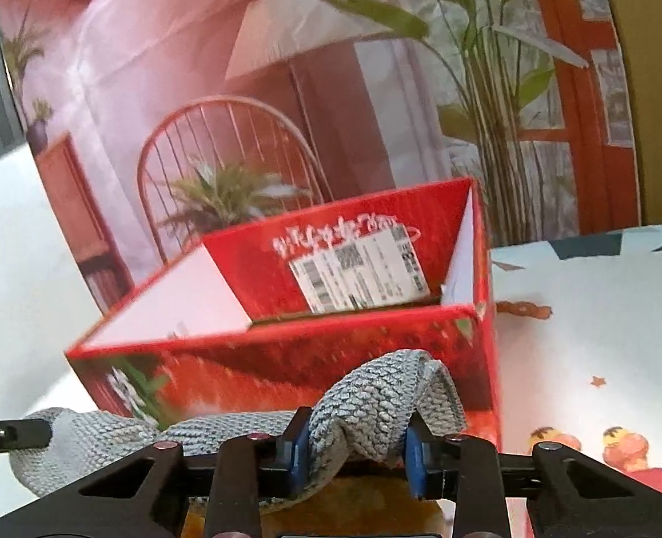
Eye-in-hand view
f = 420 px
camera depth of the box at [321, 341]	0.203 metres
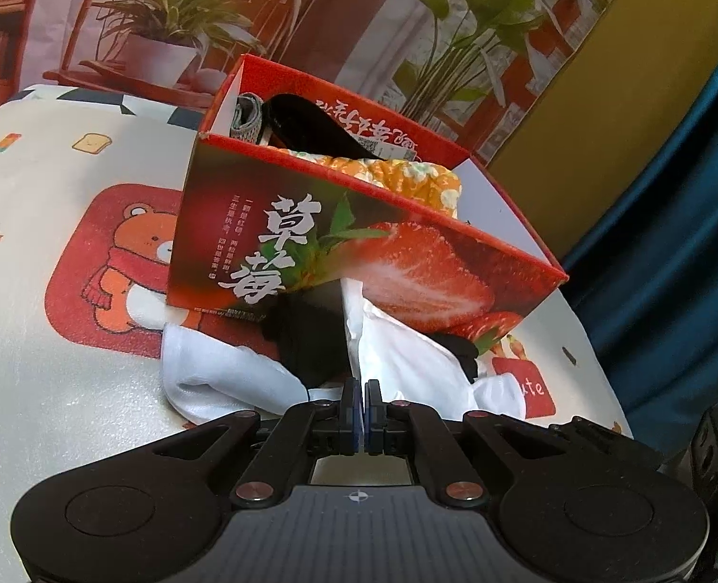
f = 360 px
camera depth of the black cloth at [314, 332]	0.218 metres
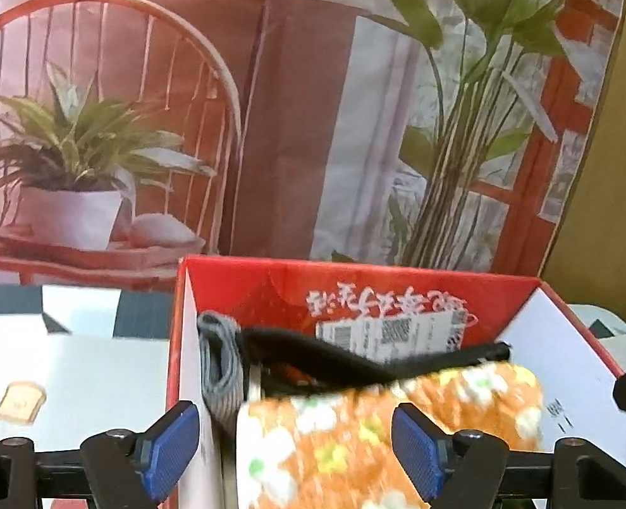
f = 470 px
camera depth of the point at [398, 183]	0.607 metres
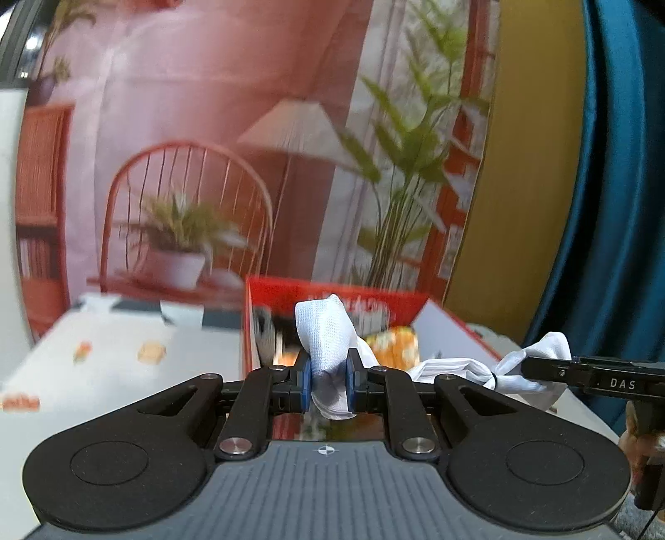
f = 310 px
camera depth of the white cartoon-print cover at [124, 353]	0.375 metres
